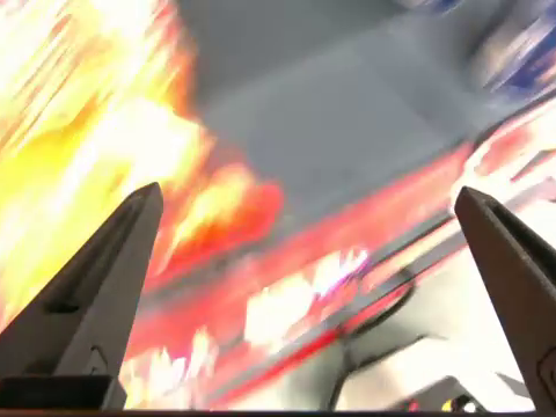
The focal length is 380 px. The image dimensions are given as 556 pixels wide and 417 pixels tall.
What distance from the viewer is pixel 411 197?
29.3cm

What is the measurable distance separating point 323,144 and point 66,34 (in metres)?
0.178

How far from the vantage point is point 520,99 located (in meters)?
0.310

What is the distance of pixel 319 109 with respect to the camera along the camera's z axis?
0.308m

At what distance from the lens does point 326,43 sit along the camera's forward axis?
34.0cm

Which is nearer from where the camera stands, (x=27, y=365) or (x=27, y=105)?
(x=27, y=365)

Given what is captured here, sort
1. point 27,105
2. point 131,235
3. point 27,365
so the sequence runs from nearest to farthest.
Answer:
point 27,365
point 131,235
point 27,105

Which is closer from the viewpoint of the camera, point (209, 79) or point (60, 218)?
point (60, 218)

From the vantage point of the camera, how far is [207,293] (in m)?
0.243

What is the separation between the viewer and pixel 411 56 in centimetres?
33.3

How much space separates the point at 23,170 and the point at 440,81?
1.019 feet

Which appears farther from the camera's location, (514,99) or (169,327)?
(514,99)

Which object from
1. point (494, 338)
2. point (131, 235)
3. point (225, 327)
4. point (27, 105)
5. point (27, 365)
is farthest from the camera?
point (494, 338)

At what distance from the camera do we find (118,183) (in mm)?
217

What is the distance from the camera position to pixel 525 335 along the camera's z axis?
90 millimetres

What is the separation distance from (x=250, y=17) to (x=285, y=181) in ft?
0.573

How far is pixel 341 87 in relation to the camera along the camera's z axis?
31.8 centimetres

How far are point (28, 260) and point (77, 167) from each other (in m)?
0.064

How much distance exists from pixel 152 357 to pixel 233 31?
277mm

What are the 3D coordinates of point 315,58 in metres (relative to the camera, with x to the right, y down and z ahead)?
(0.033, -0.130, 0.332)

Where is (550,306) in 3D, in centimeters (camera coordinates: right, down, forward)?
(5.9, 2.1, 8.1)

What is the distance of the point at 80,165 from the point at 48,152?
0.065 ft

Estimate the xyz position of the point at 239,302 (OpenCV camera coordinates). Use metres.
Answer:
(-0.026, 0.064, 0.258)
